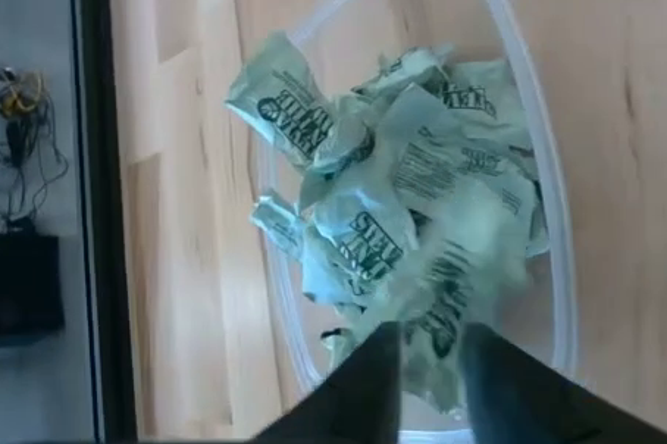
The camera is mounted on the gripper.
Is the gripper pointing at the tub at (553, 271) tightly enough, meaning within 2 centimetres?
No.

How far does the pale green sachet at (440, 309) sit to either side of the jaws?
0.4 centimetres right.

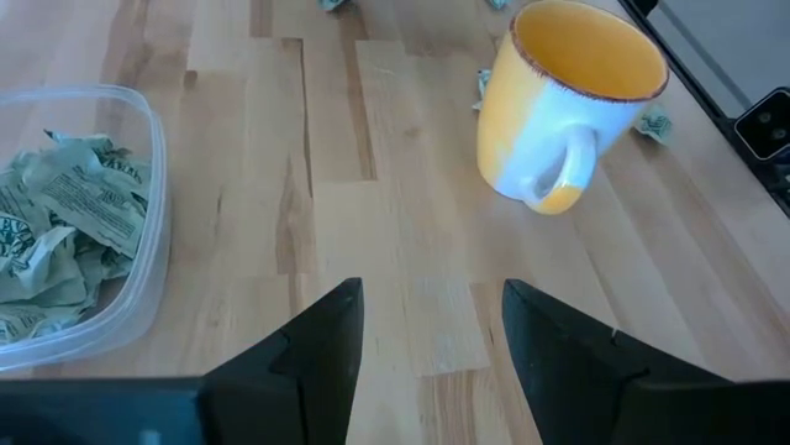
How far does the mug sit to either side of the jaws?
6.9 centimetres right.

